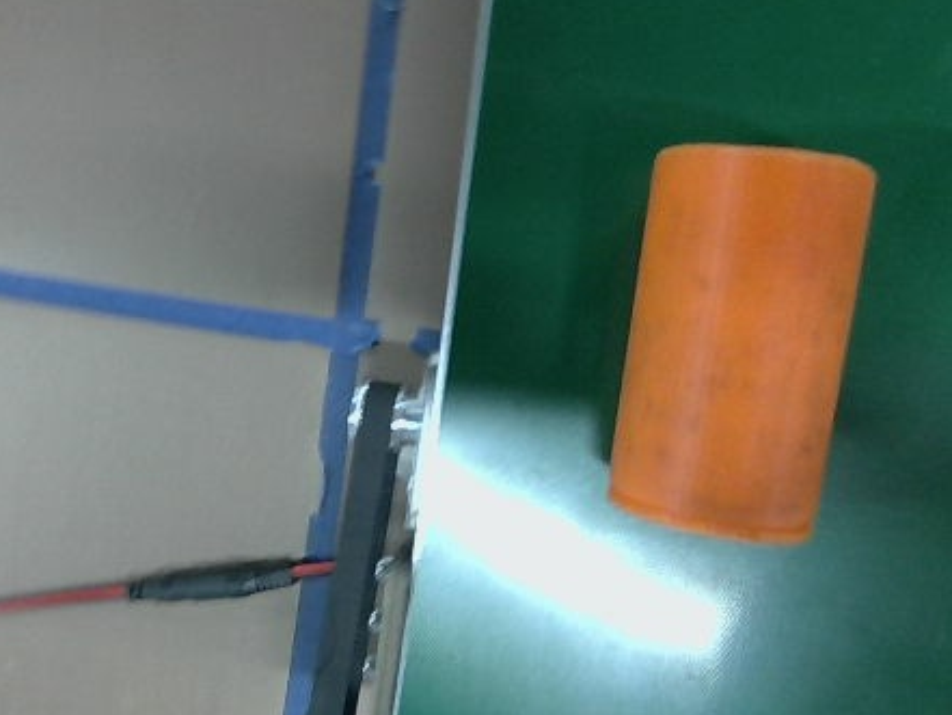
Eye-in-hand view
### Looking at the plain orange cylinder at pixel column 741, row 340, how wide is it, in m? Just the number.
0.048

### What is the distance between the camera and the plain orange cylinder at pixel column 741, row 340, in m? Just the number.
0.217

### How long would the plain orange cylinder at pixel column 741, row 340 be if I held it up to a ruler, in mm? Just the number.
85

